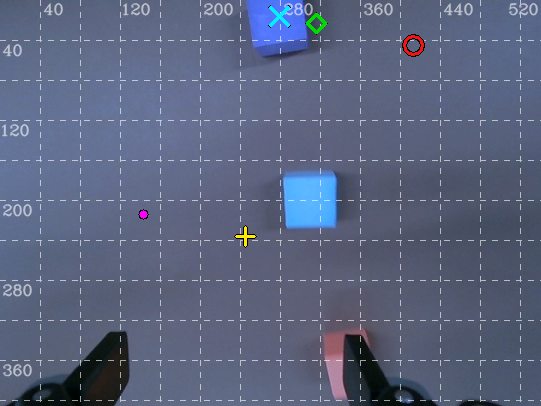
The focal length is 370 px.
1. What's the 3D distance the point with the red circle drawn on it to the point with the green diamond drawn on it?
11.9 centimetres
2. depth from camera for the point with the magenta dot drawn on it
52.2 centimetres
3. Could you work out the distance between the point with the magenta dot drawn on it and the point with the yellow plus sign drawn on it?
15.1 centimetres
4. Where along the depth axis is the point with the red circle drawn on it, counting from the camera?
44.2 centimetres
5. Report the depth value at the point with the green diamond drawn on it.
44.7 centimetres
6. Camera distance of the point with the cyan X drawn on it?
39.7 centimetres
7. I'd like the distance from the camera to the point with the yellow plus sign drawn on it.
51.4 centimetres
